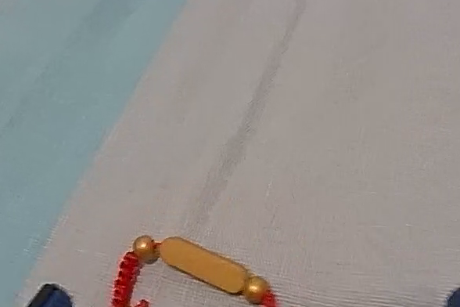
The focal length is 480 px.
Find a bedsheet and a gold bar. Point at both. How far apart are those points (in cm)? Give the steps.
Bedsheet: at (344, 9), depth ~ 21.4 cm
Gold bar: at (192, 260), depth ~ 14.3 cm
Difference across the image ~ 11.6 cm
Depth difference = 21.4 - 14.3 = 7.1 cm
Distance = sqrt(difference across the image**2 + depth difference**2) = sqrt(11.6**2 + 7.1**2) = 13.6 cm
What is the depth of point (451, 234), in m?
0.145
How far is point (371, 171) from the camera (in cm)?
16.3
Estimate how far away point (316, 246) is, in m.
0.149
